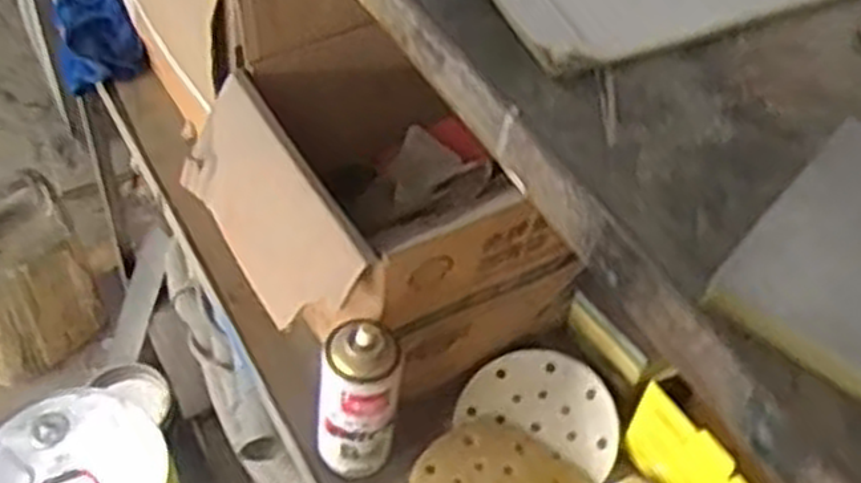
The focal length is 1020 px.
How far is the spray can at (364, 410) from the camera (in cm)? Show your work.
Endpoints: (362, 320), (351, 480)
True size ≈ 13.3 cm
Apparent size = √((362 - 351)² + (480 - 320)²) = 160 px
Distance from the camera = focal length × true size / apparent size = 1020 × 13.3 / 160 = 84.8 cm
